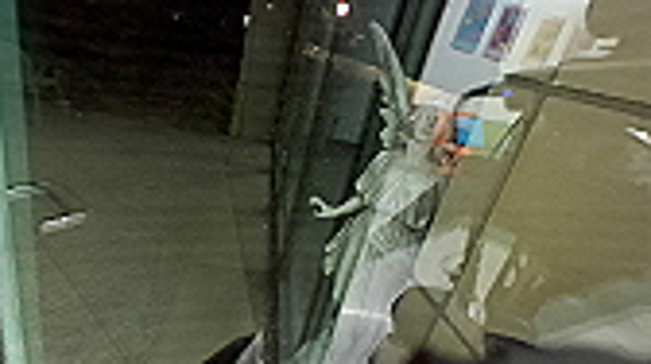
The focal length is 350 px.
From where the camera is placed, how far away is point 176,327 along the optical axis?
148.0 centimetres

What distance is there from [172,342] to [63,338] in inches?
15.11

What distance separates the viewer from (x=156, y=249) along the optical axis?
184.7 cm

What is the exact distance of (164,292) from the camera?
1.624 metres

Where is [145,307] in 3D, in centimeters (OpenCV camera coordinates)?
(-78.9, 55.5, 153.7)

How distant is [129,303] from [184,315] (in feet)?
0.786

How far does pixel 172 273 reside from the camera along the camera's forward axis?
5.700ft

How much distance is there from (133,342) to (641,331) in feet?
5.201

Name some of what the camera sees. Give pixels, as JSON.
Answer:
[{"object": "winged statue", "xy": [397, 195]}]

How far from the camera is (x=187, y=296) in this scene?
164.2cm

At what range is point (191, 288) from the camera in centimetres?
169.3

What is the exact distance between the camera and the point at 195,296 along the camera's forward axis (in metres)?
1.652

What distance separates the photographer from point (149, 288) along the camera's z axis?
162.7 centimetres

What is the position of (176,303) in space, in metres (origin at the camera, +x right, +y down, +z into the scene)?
(-0.674, 0.555, 1.587)
